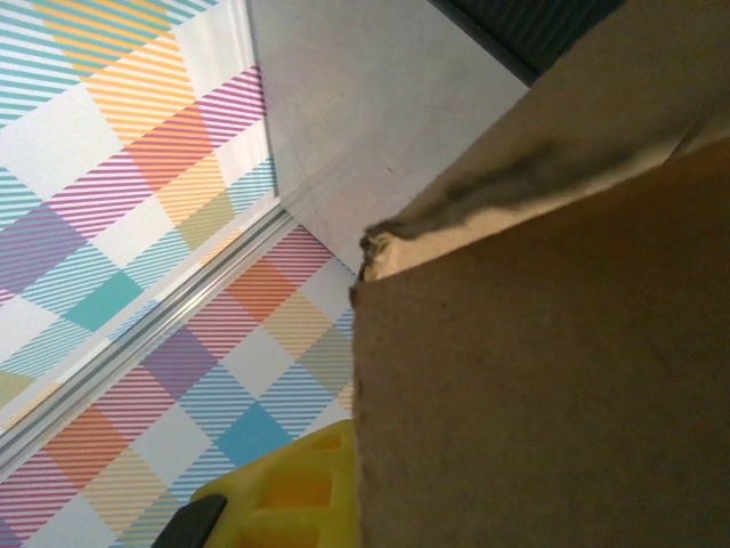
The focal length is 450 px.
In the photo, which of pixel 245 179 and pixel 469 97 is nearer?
pixel 469 97

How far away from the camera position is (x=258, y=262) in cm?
78.9

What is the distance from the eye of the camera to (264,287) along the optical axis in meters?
0.774

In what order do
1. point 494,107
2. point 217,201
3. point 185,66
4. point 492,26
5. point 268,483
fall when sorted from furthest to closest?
point 217,201 → point 185,66 → point 494,107 → point 492,26 → point 268,483

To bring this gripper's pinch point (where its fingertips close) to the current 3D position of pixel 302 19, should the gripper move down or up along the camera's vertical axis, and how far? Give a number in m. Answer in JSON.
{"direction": "up", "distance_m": 0.250}

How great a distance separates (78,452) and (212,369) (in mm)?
222

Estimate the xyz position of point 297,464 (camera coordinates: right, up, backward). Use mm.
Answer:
(-10, -31, -72)

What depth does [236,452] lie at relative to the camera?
682 mm

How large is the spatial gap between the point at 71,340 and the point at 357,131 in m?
0.478

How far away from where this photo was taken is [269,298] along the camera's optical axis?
768 millimetres

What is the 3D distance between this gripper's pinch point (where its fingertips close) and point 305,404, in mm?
652

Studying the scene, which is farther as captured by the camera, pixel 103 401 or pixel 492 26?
pixel 103 401

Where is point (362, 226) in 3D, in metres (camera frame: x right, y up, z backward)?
(0.003, 0.064, -0.586)

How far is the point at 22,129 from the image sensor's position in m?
0.345

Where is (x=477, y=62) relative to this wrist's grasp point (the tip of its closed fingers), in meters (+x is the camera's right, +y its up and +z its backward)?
(0.073, 0.169, -0.188)

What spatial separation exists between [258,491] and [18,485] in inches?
31.16

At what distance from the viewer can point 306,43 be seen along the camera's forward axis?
0.396 meters

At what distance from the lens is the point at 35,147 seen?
365 mm

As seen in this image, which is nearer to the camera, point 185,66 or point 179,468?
point 185,66

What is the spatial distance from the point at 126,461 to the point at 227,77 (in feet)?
1.850

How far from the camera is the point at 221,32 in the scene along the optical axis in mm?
424

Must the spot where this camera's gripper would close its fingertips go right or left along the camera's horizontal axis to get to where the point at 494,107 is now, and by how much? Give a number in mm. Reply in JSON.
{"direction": "right", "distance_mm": 88}

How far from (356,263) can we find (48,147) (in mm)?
422

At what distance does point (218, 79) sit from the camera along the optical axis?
466 millimetres

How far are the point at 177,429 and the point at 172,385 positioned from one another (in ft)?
0.225

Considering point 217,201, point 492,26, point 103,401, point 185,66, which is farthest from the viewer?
point 103,401

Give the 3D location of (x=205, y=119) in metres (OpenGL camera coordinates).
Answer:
(-0.171, 0.174, -0.496)
